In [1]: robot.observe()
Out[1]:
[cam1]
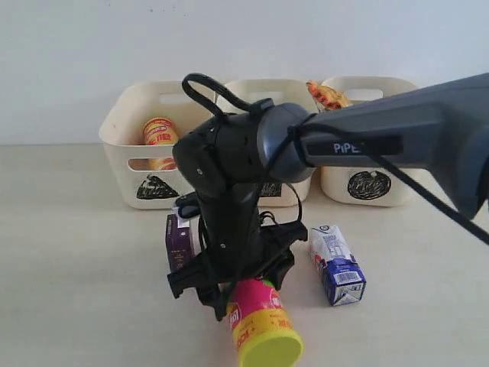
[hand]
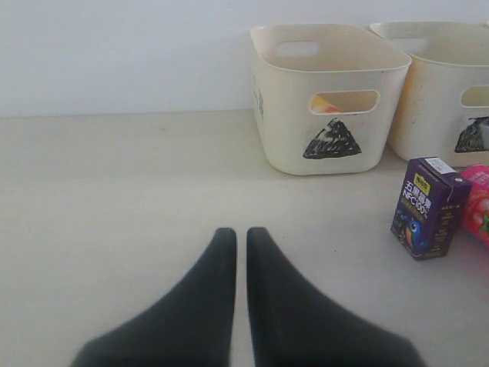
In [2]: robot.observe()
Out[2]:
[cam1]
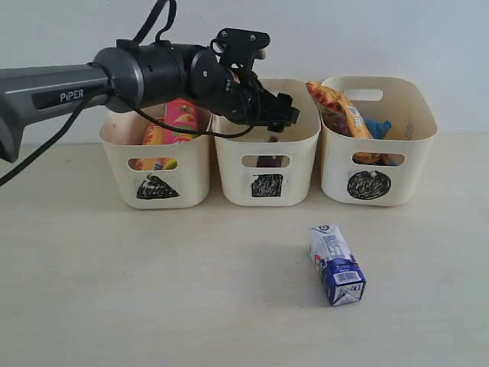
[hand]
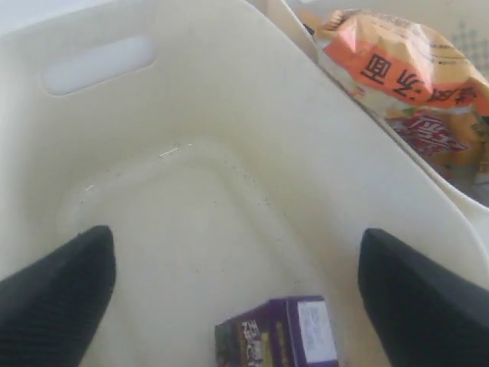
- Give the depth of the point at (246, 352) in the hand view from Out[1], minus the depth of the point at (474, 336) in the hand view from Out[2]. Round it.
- 24 centimeters
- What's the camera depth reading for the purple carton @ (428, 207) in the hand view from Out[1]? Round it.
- about 35 centimeters
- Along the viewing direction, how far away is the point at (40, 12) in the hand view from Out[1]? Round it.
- about 57 centimeters
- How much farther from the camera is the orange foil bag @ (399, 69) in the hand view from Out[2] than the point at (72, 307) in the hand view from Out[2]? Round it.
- about 7 centimeters
